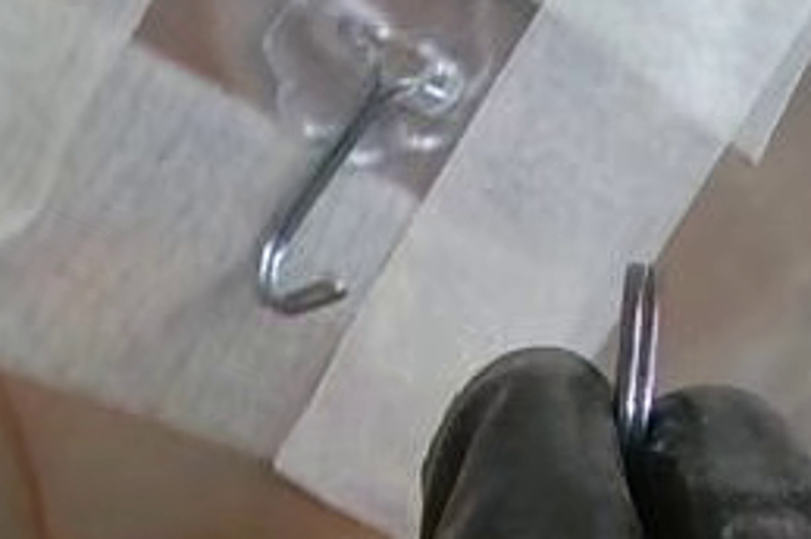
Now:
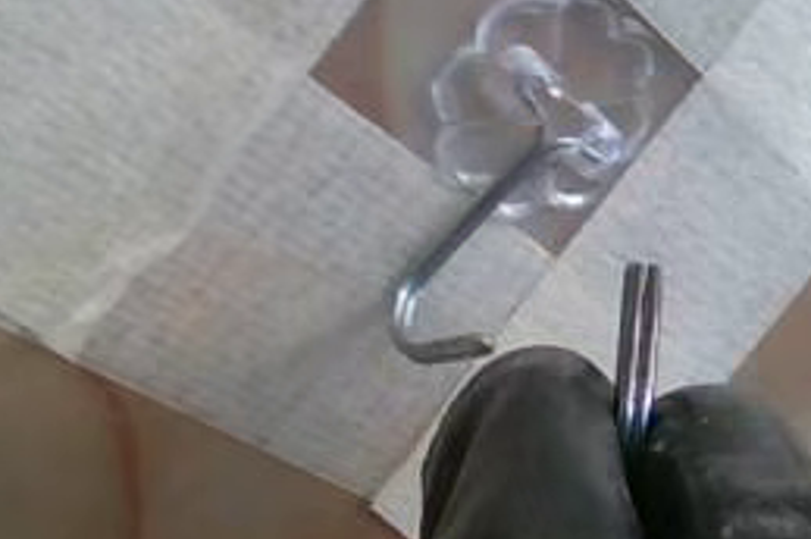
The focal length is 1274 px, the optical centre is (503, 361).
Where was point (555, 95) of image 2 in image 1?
[386, 37]
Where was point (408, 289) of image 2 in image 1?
[273, 246]
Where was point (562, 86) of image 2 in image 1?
[393, 28]
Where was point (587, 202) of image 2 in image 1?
[442, 142]
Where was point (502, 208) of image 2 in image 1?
[355, 156]
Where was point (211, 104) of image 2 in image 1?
[41, 81]
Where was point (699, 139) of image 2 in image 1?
[550, 69]
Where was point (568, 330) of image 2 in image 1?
[449, 273]
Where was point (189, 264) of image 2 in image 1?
[46, 241]
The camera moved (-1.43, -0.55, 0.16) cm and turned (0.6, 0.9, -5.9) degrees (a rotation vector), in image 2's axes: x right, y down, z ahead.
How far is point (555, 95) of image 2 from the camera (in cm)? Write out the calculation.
In image 1: (386, 37)
Lens distortion: small
With the camera's turn undone = (386, 37) rotated by (-0.6, -0.9, 5.9) degrees = (399, 39)
Disparity in x = 399 − 555 = -156 px
Pixels from centre = 399 − 503 = -104 px
Depth = (focal length × move right − pixels from centre × move ahead) / disparity = (1274 × (-1.43) − (-104) × 0.16) / (-156) = (-1821.82 − (-16.64)) / (-156) = -1805.18 / (-156) = 11.6 cm
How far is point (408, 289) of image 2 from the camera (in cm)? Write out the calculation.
In image 1: (273, 246)
Lens distortion: small
With the camera's turn undone = (273, 246) rotated by (-0.6, -0.9, 5.9) degrees = (265, 235)
Disparity in x = 265 − 408 = -143 px
Pixels from centre = 265 − 503 = -238 px
Depth = (focal length × move right − pixels from centre × move ahead) / disparity = (1274 × (-1.43) − (-238) × 0.16) / (-143) = (-1821.82 − (-38.08)) / (-143) = -1783.74 / (-143) = 12.5 cm
